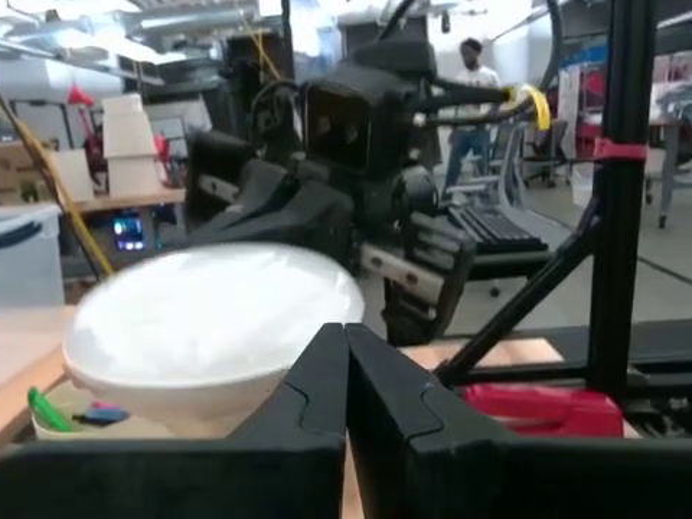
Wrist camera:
Operator: Of pixel (623, 134) and pixel (235, 35), which is a longer way from the camera? Return JSON.
Robot: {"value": "pixel (235, 35)"}
Operator: How far back from the lens is pixel (101, 35) in millimetres? Return JSON.
Robot: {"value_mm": 4645}
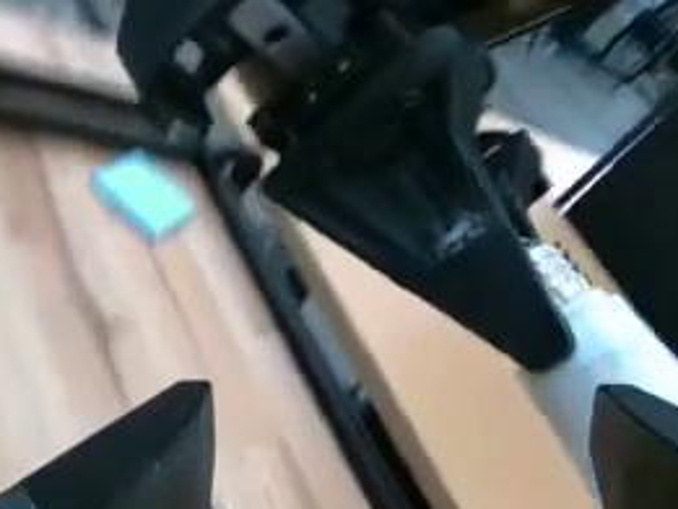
Operator: Of pixel (102, 349) and pixel (588, 266), which is a longer way from the camera? Return JSON.
Robot: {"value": "pixel (588, 266)"}
Operator: How far back from the lens is pixel (344, 279) in millimetres? Return JSON.
Robot: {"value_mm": 820}
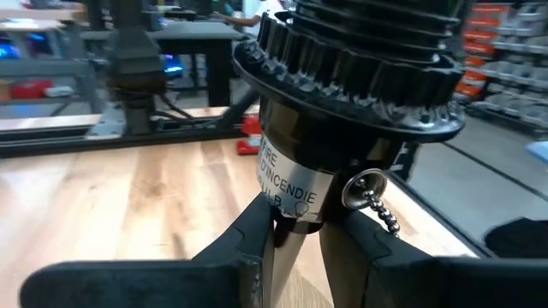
Operator: Of pixel (56, 210) and pixel (350, 86), which is a longer way from the camera? Return JSON.
Robot: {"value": "pixel (56, 210)"}
Operator: How far back from the lens is pixel (326, 36) in millimetres? Return JSON.
Robot: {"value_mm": 67}
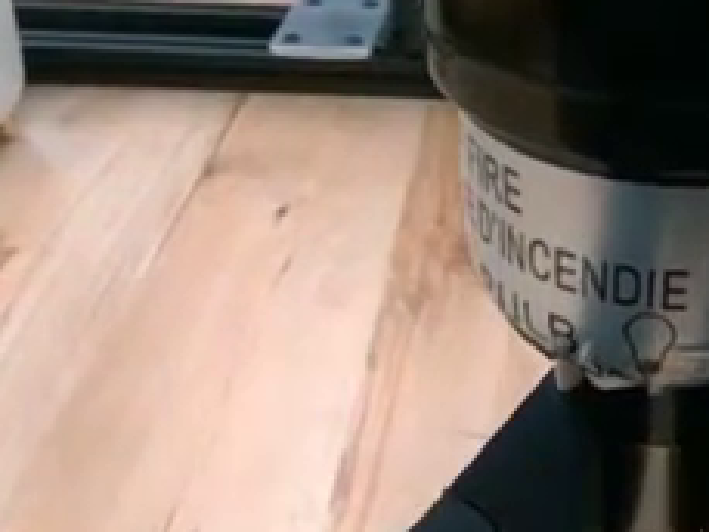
Operator: Of pixel (357, 60) and pixel (178, 323), which is a longer way from the camera? Return JSON.
Robot: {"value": "pixel (357, 60)"}
Operator: How far back from the lens is pixel (75, 477) in millimetres? Return JSON.
Robot: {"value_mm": 285}
